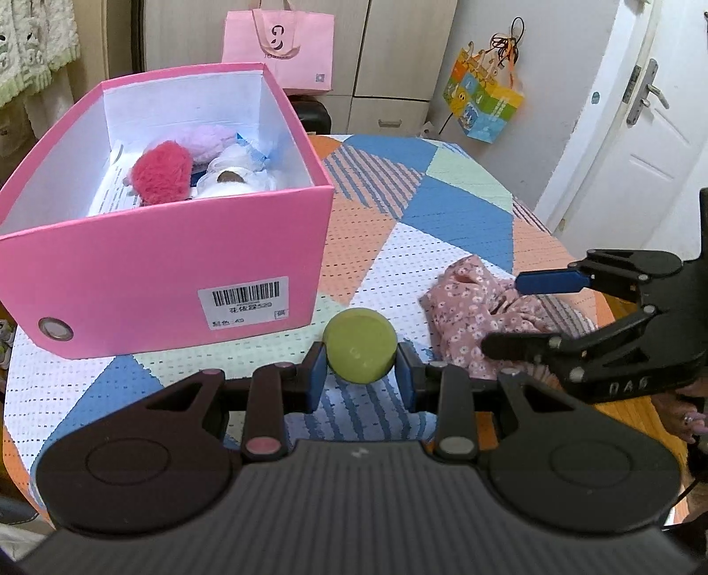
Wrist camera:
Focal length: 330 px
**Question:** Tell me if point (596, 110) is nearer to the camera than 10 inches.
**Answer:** No.

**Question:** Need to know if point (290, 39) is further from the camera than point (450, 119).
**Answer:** No.

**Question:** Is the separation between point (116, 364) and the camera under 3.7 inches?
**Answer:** No.

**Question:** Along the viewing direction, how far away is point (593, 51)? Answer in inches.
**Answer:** The camera is 19.9 inches from point (593, 51).

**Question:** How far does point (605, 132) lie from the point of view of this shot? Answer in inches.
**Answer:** Roughly 25.6 inches.

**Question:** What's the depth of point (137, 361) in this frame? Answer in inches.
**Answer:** Point (137, 361) sits about 6.8 inches away.

